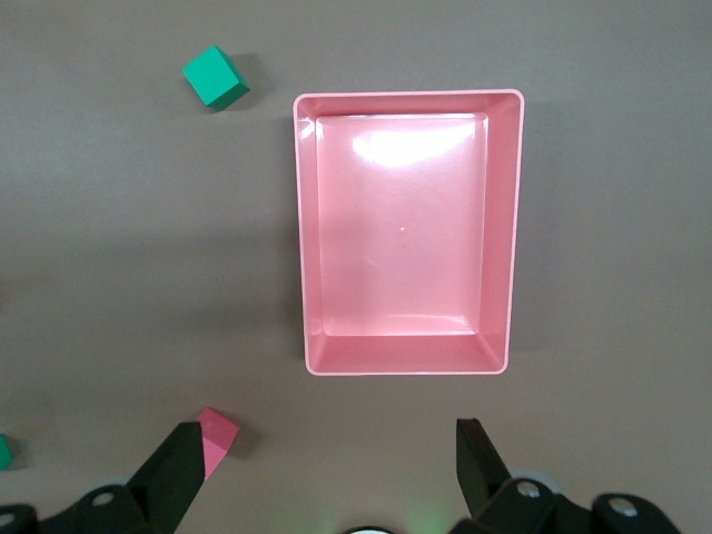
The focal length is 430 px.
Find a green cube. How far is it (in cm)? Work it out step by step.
Location: (211, 72)
Opposite edges: (197, 92), (234, 65)
Size in the image = √((234 - 197)² + (92 - 65)²) = 46 px
Physical size ≈ 5.3 cm
Depth = focal length × physical size / size in the image = 430 × 5.3 / 46 = 49.5 cm
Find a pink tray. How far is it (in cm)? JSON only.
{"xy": [408, 175], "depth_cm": 56.0}
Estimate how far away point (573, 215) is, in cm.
56.5
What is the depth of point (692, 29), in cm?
50.8
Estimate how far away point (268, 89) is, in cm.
54.1
